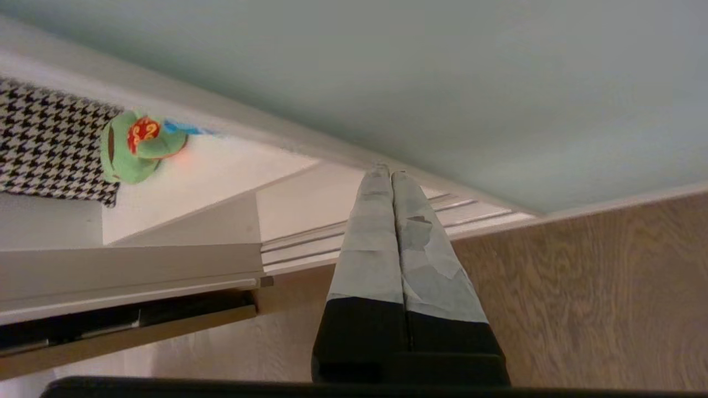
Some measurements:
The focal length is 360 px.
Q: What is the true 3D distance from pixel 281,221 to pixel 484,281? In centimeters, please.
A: 60.7
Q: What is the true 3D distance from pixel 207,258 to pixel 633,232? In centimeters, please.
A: 101.7
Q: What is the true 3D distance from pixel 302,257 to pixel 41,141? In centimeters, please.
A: 65.1
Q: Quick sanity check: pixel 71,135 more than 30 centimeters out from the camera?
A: yes
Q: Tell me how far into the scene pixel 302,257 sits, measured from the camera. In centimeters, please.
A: 105.9
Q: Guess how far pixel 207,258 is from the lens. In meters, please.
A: 0.978
